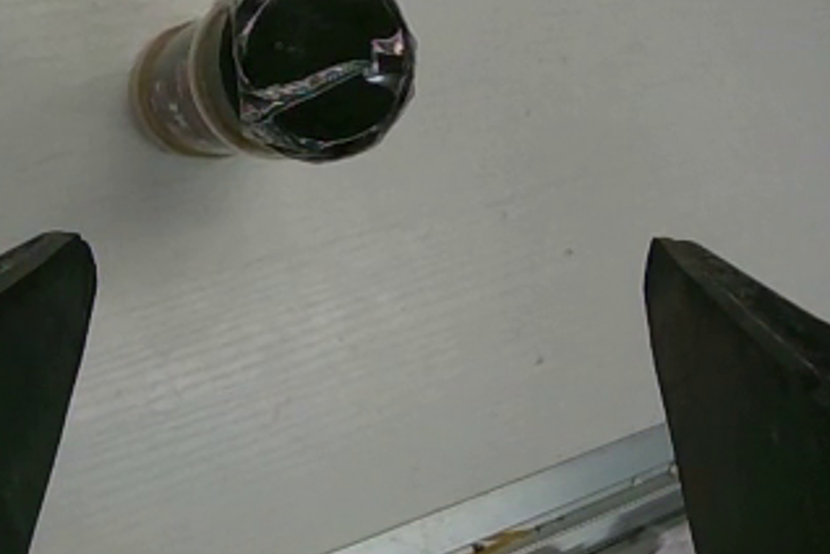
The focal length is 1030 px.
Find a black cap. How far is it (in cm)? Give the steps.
Location: (319, 43)
Endpoints: (223, 60), (413, 60)
Apparent size = 413 − 223 = 190 px
Actual size ≈ 3.9 cm
Depth = focal length × actual size / apparent size = 1030 × 3.9 / 190 = 21.1 cm
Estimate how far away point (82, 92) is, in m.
0.286
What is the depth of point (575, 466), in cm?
35.2
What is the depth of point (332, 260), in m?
0.315
